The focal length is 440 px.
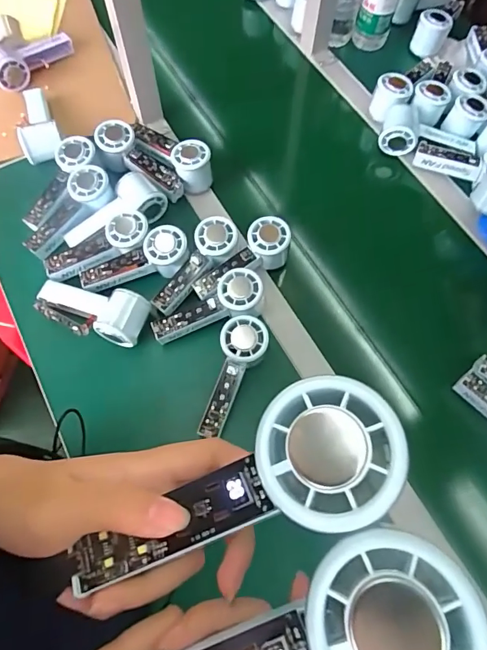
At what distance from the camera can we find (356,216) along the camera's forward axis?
139.2 cm

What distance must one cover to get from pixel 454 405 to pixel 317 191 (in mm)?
835

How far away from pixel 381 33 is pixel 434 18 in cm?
8.9

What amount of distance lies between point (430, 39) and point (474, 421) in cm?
66.5

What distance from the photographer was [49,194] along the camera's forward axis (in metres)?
0.624

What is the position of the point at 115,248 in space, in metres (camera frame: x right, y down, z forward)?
(-0.172, -0.105, 0.585)

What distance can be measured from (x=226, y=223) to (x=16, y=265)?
0.968 feet

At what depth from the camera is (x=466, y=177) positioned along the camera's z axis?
0.663 meters

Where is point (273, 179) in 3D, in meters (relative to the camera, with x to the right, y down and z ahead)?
(0.095, -0.454, 1.329)

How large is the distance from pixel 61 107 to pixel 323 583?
0.828m

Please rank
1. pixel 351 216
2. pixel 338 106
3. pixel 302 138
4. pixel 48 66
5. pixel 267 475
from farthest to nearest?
pixel 351 216 → pixel 302 138 → pixel 338 106 → pixel 48 66 → pixel 267 475

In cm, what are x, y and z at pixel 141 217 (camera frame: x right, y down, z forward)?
(-13.9, -15.0, 59.5)

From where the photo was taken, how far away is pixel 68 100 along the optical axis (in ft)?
2.508

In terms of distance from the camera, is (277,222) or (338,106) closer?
(277,222)

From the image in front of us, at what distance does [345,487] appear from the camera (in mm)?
168

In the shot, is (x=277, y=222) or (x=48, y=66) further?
(x=48, y=66)

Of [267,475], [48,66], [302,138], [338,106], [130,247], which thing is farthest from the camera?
[302,138]

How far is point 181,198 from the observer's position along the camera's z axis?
26.11 inches

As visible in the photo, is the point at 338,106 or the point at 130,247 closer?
the point at 130,247

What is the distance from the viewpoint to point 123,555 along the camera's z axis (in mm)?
194

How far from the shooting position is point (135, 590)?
0.658ft

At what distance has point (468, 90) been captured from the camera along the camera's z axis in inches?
26.86

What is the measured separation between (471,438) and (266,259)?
420 mm
